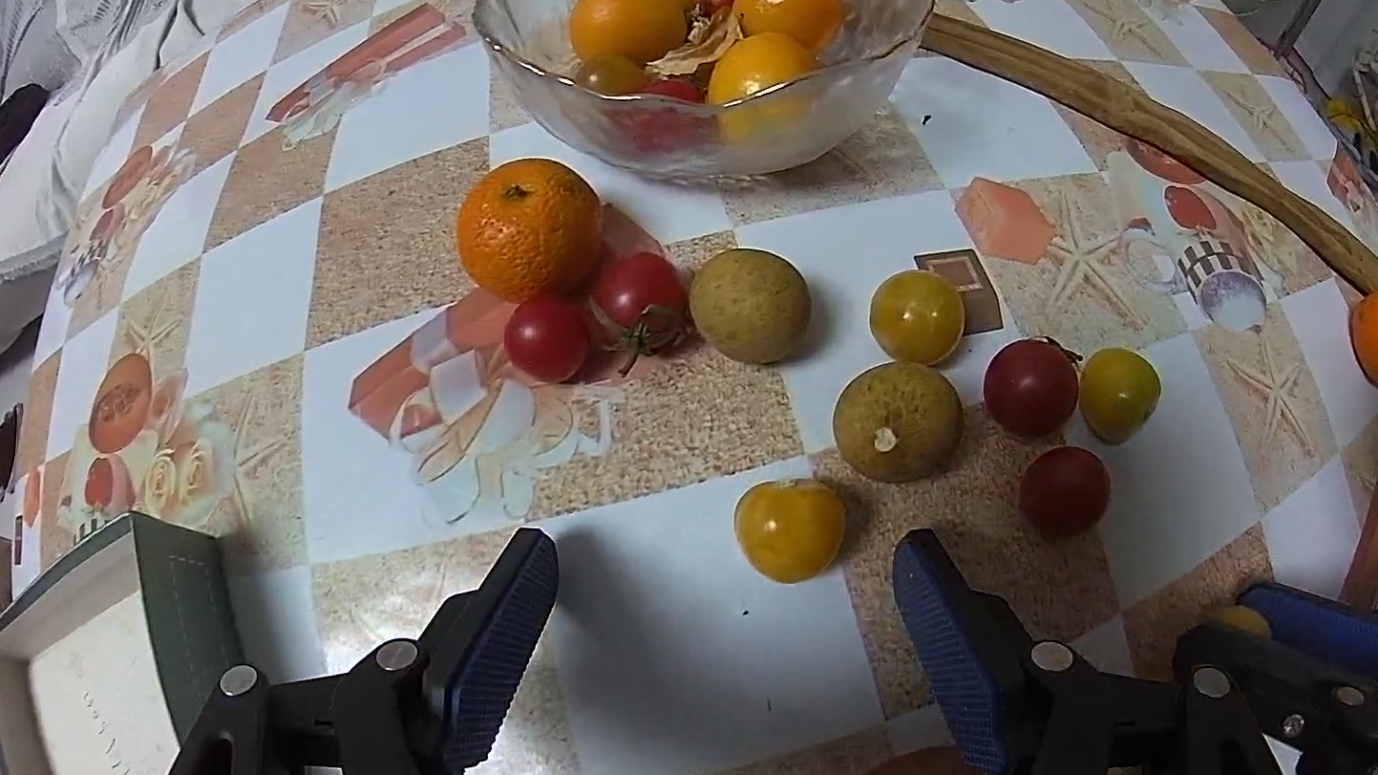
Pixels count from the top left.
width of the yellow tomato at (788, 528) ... 22mm.
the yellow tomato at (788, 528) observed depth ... 108mm.
